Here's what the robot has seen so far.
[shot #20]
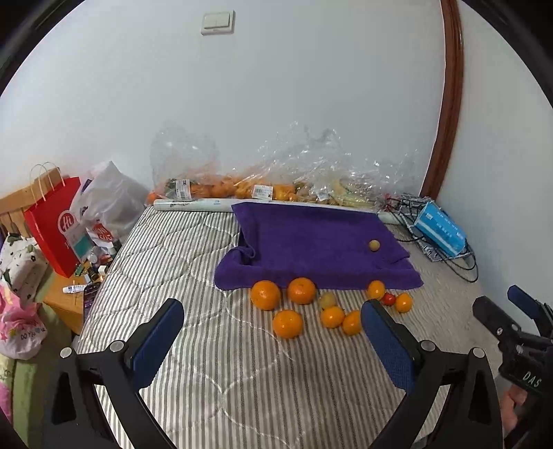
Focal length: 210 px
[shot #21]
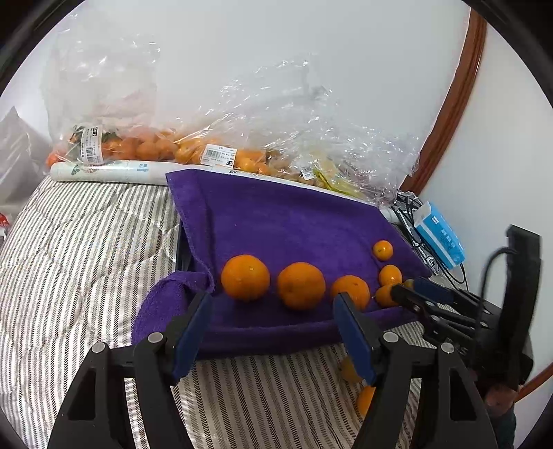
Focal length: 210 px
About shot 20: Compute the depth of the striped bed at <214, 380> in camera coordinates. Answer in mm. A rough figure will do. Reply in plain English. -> Roughly 213 mm.
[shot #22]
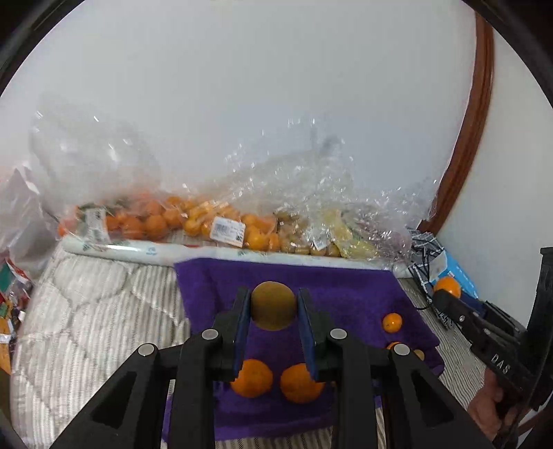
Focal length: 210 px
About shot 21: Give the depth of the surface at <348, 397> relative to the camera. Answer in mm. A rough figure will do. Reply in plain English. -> Somewhere near 143 mm.
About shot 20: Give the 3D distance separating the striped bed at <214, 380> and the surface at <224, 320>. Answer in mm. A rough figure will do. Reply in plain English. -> Roughly 92 mm.
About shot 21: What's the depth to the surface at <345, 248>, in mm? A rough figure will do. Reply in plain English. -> I'd estimate 295 mm.
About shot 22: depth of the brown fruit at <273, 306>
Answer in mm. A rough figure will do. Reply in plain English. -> Maybe 110 mm.
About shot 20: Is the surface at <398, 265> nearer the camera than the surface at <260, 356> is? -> no
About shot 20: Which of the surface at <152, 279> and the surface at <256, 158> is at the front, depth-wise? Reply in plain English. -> The surface at <152, 279> is nearer the lens.
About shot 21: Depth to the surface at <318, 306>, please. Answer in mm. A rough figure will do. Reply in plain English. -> 204 mm or so.
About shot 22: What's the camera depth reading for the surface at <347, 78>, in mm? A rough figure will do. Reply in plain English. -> Maybe 303 mm.
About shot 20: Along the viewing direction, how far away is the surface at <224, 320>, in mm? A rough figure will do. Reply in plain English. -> Around 286 mm.
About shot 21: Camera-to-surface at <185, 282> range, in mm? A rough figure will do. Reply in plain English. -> About 138 mm.
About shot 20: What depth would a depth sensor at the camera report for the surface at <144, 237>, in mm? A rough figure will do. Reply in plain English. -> The depth is 411 mm.
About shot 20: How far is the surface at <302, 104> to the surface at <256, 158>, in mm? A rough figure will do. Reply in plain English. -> My estimate is 205 mm.
